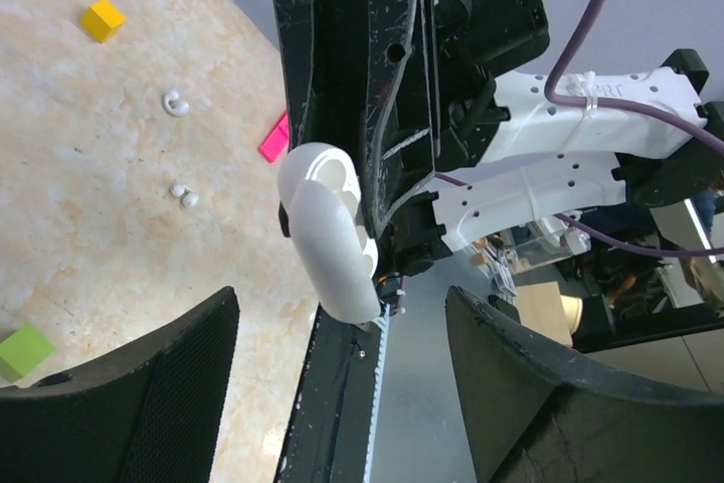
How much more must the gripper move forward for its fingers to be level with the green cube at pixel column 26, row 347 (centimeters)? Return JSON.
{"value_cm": 4.5}

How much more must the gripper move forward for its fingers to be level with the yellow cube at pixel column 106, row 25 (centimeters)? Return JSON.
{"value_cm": 34.5}

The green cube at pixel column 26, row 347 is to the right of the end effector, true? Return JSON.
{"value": false}

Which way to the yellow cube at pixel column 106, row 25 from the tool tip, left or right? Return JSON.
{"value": "left"}

